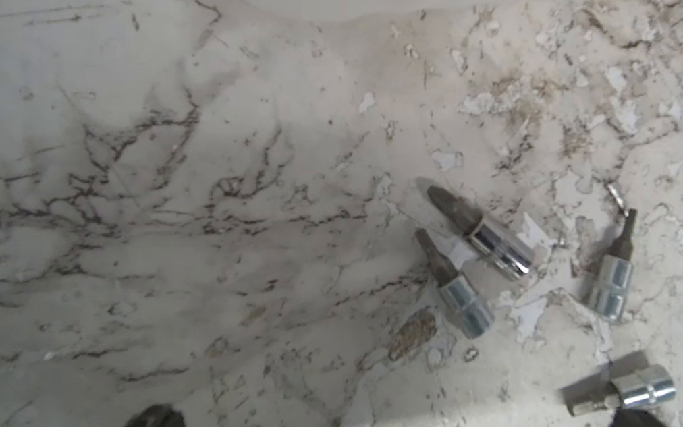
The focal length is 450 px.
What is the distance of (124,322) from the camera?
137 mm

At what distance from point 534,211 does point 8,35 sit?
159 millimetres

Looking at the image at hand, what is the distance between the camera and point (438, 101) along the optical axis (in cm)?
13.8

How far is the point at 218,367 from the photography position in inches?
5.47

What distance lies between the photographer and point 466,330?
0.140 metres

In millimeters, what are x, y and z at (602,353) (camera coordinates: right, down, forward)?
(88, 43, 146)

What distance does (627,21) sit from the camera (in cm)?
14.0

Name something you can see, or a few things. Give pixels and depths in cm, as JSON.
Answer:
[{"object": "counter", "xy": [20, 109], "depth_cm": 13.2}]

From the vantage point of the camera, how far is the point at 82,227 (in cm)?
13.5

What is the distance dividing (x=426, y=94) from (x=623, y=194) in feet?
0.245

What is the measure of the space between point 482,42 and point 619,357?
4.27 inches

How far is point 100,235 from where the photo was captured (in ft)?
0.443

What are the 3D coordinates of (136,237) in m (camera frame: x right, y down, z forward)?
(-0.056, 0.006, 0.136)

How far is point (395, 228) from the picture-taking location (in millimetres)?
140
